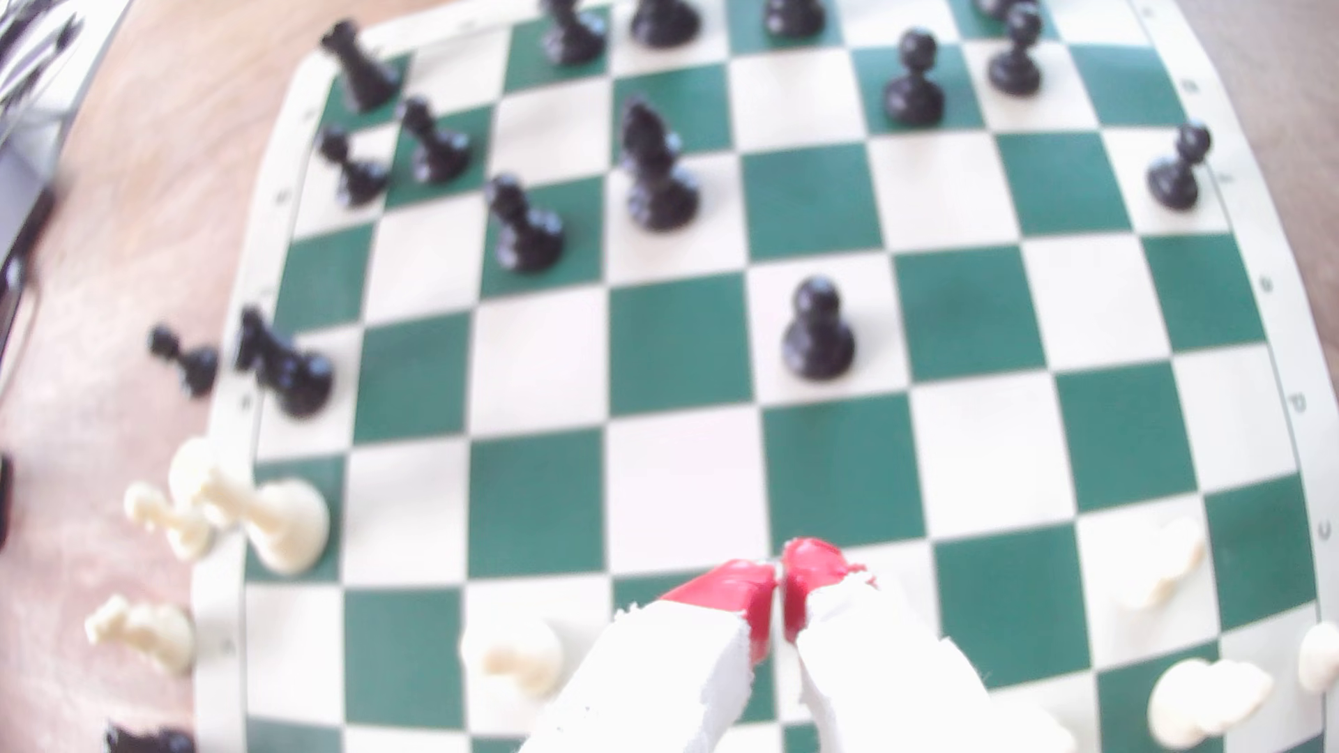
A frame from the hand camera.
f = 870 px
(1) Hey, how wide's the black pawn near (820, 341) (millimetres)? No need to be exact.
Solution: 15
